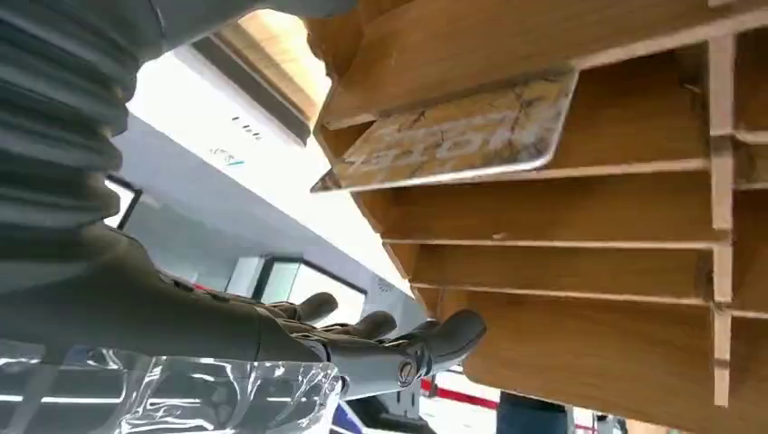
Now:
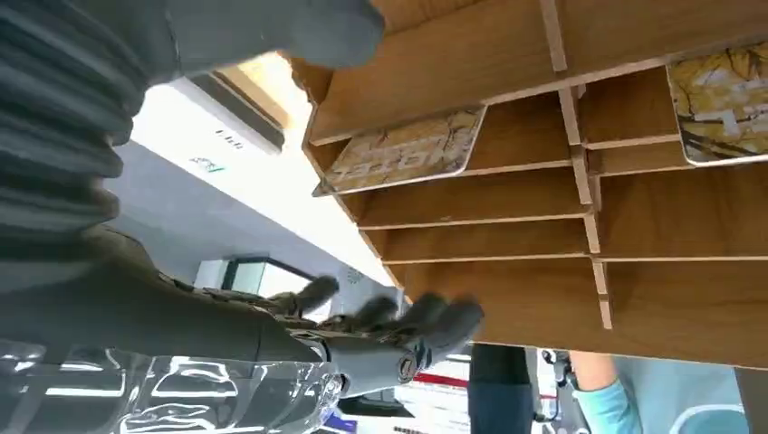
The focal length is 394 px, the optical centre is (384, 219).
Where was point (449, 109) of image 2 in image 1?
[517, 77]
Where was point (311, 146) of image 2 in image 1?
[324, 129]
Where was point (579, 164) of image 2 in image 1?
[722, 165]
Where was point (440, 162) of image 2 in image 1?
[506, 147]
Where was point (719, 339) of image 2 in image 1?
out of view
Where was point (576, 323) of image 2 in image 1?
[669, 390]
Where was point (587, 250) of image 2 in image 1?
[708, 295]
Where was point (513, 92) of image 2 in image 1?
[628, 46]
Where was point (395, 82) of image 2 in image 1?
[440, 46]
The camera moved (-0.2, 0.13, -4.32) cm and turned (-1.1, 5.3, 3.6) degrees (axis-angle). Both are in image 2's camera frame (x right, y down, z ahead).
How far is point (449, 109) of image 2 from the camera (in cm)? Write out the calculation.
In image 1: (517, 77)
Lens distortion: small
Without the rotation = (517, 77) rotated by (1.1, -5.3, -3.6) degrees = (469, 65)
Shift in y = 65 - 109 = -44 px
Pixels from centre = 65 - 219 = -154 px
Depth = (focal length × move down - pixels from centre × move ahead) / shift = (394 × 0.13 - (-154) × (-4.32)) / (-44) = (51.22 - 665.28) / (-44) = -614.06 / (-44) = 14.0 cm
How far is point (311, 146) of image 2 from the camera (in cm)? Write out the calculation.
In image 1: (324, 129)
Lens distortion: small
Without the rotation = (324, 129) rotated by (1.1, -5.3, -3.6) degrees = (280, 124)
Shift in x = 280 - 311 = -31 px
Pixels from centre = 280 - 384 = -104 px
Depth = (focal length × move right - pixels from centre × move ahead) / shift = (394 × (-0.2) - (-104) × (-4.32)) / (-31) = (-78.8 - 449.28) / (-31) = -528.08 / (-31) = 17.0 cm
